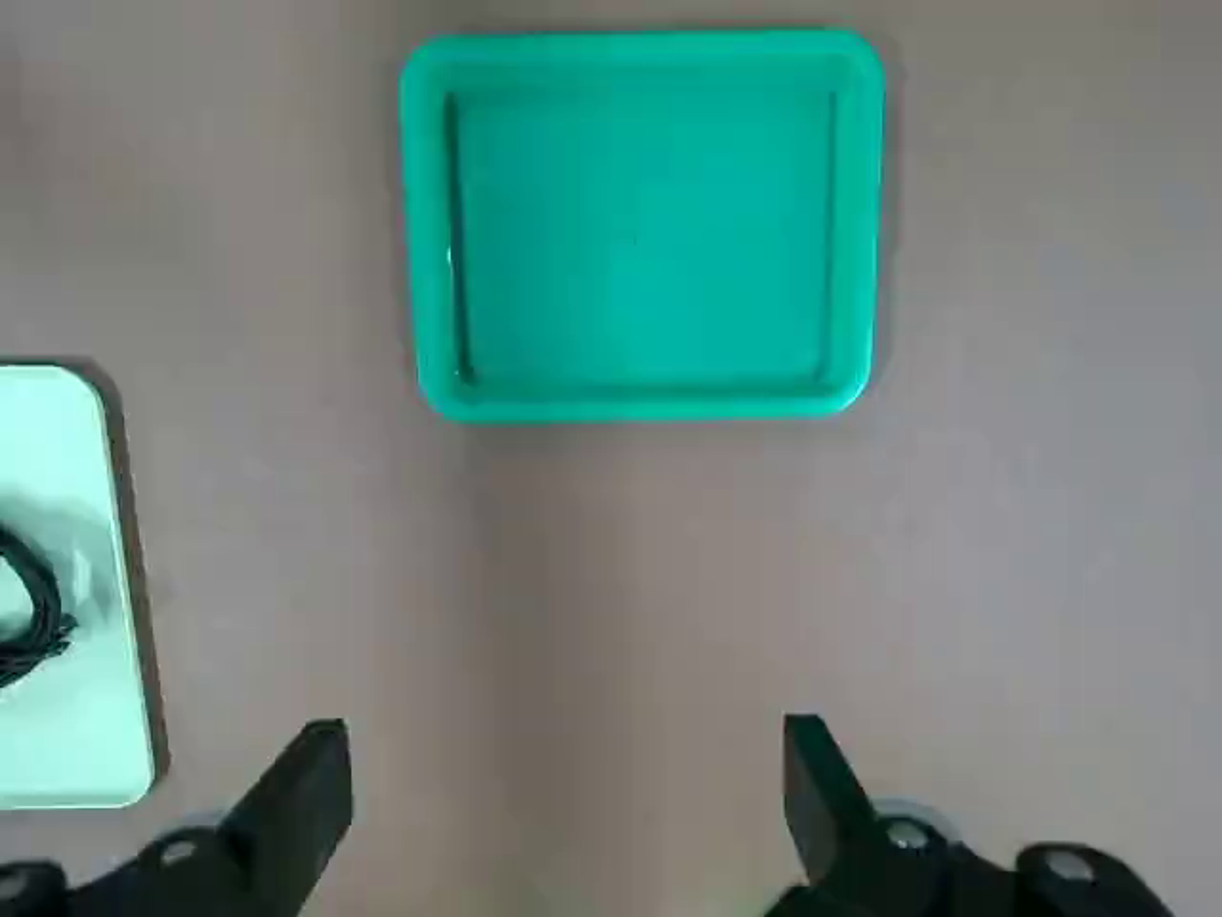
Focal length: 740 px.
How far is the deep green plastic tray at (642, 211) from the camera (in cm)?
52.5
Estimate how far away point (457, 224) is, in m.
0.543
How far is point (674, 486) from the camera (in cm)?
58.4
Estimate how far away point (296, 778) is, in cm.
11.7
